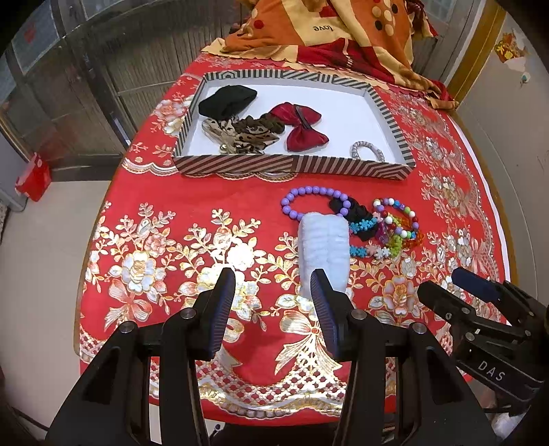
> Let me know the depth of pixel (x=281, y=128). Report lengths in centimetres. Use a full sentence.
Relative to the camera, pixel (x=281, y=128) sits at a depth of 28.2 cm.
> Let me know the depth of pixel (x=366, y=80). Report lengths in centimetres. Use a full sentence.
Relative to the camera, pixel (x=366, y=80) sits at a depth of 40.3 cm.
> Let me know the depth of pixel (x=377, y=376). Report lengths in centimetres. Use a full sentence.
Relative to the camera, pixel (x=377, y=376) sits at a depth of 4.6 cm.
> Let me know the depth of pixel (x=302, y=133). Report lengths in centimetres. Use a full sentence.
Relative to the camera, pixel (x=302, y=133) sits at a depth of 27.4 cm.
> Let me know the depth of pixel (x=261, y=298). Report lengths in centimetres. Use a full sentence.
Relative to the camera, pixel (x=261, y=298) sits at a depth of 20.5 cm.
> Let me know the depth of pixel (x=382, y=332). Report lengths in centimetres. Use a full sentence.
Relative to the camera, pixel (x=382, y=332) sits at a depth of 6.5 cm.
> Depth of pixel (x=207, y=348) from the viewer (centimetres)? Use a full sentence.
Pixel (x=207, y=348) is at a depth of 6.5 cm.
